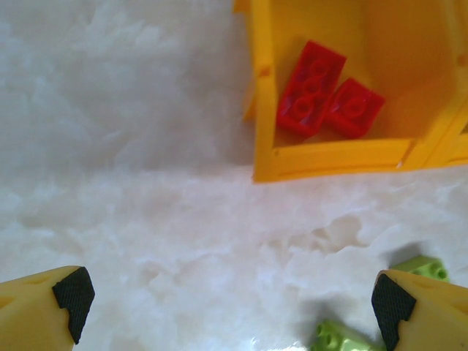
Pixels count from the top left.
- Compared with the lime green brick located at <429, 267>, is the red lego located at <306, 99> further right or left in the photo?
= left
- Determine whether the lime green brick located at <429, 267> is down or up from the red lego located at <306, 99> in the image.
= down
